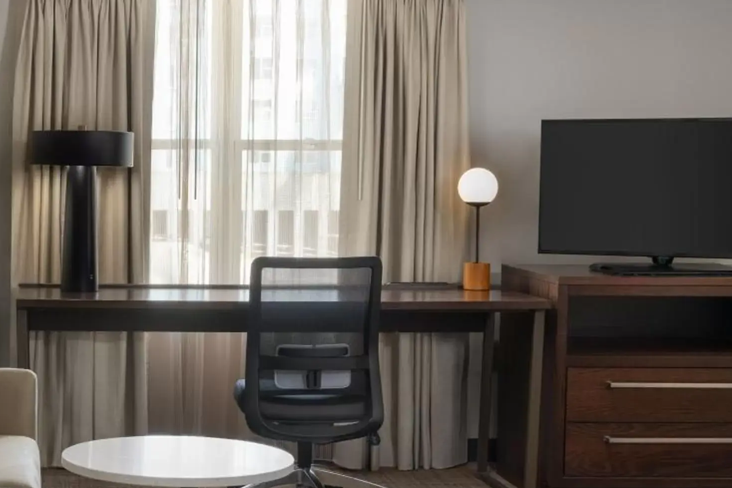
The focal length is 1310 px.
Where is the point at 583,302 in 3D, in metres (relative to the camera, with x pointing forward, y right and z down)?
(5.68, 0.91, 0.25)

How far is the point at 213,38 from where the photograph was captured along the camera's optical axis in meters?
5.50

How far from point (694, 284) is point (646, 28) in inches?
52.9

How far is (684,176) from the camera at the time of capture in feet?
17.4

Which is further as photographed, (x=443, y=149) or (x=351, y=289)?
(x=443, y=149)

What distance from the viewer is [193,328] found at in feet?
16.8

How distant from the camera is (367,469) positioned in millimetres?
5622

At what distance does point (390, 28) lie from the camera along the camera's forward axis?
5.51 m

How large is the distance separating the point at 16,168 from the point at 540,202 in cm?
215

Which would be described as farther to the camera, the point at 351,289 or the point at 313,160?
the point at 313,160

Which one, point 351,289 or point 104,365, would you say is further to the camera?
point 104,365

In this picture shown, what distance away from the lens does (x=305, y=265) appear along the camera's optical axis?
444cm

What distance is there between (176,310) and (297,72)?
1201 mm

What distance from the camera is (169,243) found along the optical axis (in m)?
5.51

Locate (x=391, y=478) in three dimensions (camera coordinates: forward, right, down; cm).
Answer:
(546, 10, 97)

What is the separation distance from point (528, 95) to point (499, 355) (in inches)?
44.7

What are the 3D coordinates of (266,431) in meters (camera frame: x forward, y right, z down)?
(4.52, -0.34, 0.65)

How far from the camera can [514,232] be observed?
582 cm

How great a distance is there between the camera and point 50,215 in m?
5.31

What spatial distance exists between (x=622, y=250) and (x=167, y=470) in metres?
2.67

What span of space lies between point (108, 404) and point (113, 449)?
2066 mm
